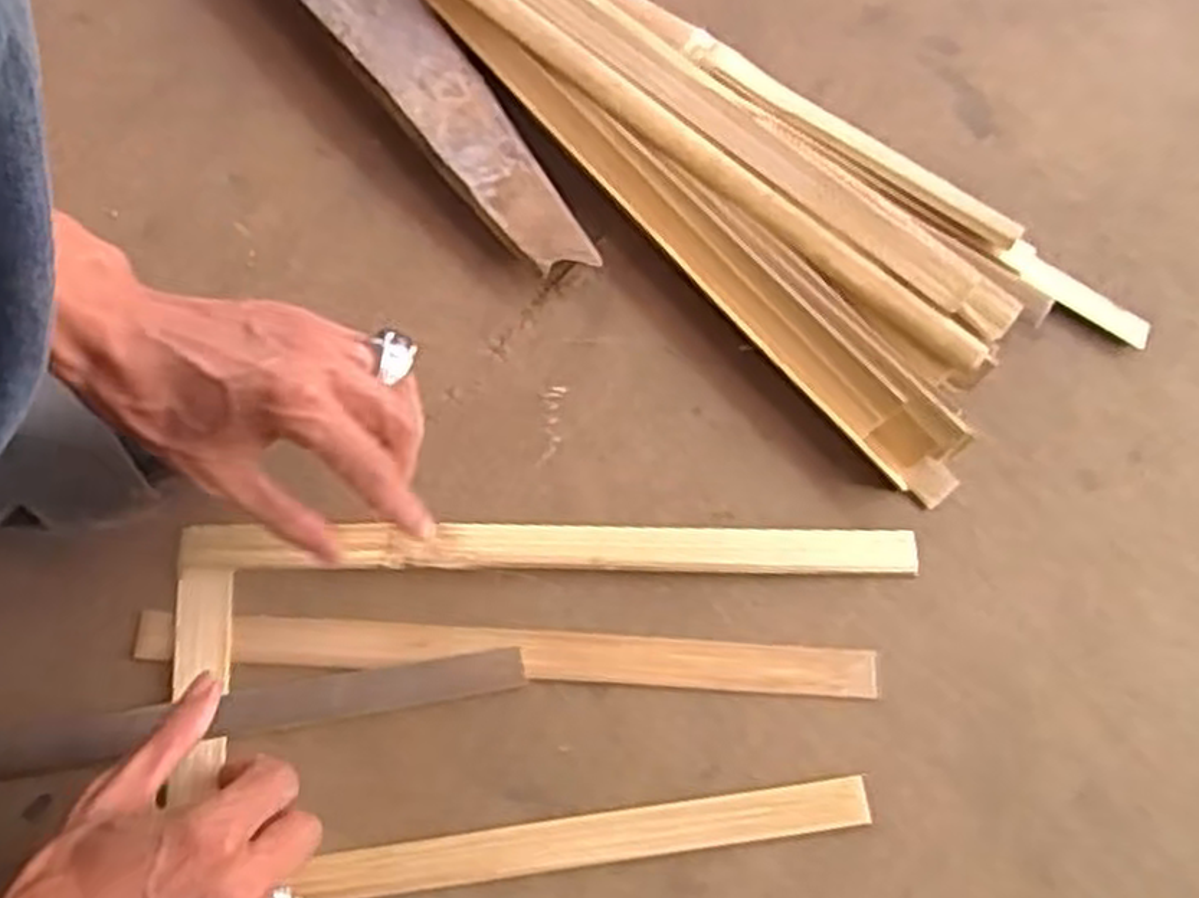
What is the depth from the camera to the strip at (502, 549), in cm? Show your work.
Opposite edges: (181, 545), (919, 554)
Real span across the view ≈ 35.0 cm
Span in pixels = √((919 − 181)² + (554 − 545)²) = 738 px
Focal length ≈ 1070 px
Distance from the camera = focal length × real span / span in pixels = 1070 × 35.0 / 738 = 50.7 cm
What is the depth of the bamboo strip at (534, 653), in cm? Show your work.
Opposite edges: (136, 634), (876, 676)
Real span across the view ≈ 34.7 cm
Span in pixels = √((876 − 136)² + (676 − 634)²) = 741 px
Distance from the camera = focal length × real span / span in pixels = 1070 × 34.7 / 741 = 50.1 cm
